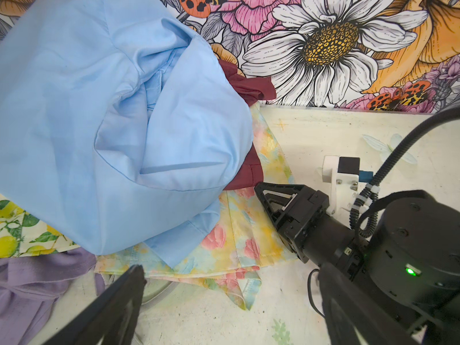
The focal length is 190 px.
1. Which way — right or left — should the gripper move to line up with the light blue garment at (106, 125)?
Left
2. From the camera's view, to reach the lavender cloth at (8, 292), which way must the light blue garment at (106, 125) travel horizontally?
Left
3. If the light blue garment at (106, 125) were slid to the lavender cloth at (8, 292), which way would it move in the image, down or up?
Down
